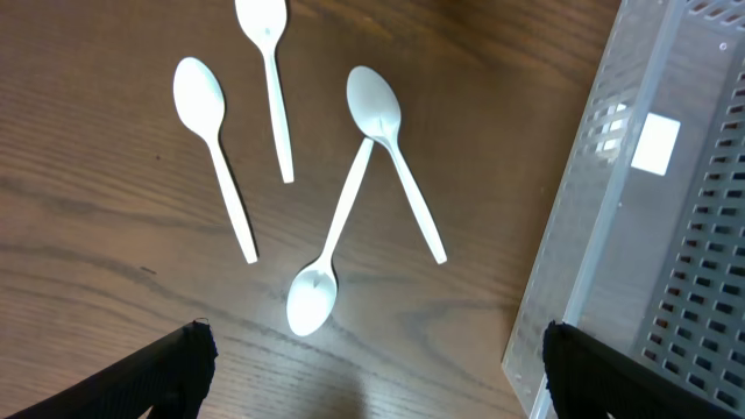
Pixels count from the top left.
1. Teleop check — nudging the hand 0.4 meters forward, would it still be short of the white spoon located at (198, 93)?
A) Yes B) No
B
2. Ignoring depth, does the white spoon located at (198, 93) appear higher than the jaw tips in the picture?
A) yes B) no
A
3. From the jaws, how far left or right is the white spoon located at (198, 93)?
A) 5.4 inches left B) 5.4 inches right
A
